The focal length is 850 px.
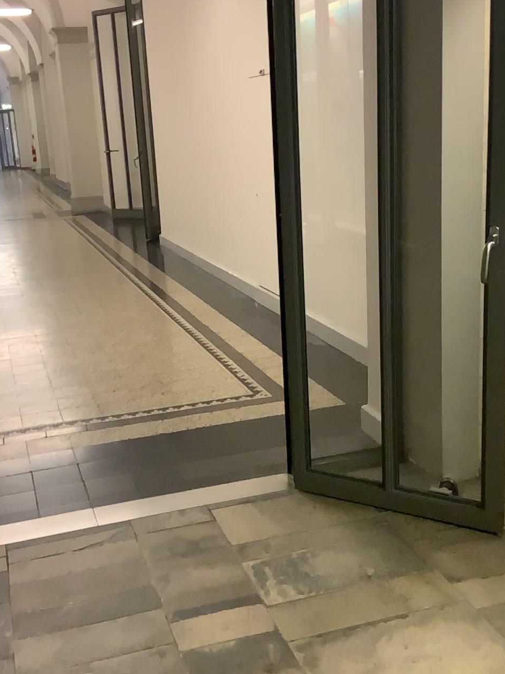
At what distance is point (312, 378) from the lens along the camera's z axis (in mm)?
3681

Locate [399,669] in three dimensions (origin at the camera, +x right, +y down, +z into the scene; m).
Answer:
(0.40, 0.90, 2.30)

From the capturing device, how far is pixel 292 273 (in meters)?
3.19

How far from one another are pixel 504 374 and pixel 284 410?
87 cm

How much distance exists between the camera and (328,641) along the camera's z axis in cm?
244

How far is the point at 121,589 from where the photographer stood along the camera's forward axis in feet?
8.99

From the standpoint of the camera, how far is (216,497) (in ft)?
11.1

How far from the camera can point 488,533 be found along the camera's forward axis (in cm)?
298

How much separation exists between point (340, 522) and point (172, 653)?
94cm

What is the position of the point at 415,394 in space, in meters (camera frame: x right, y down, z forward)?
(0.65, 0.23, 3.38)

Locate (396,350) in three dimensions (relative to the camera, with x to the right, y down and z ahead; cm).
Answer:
(56, 5, 333)

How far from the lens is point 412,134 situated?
3086 millimetres

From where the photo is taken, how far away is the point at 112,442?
159 inches

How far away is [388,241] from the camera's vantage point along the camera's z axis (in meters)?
3.02

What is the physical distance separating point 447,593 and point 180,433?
5.78 feet
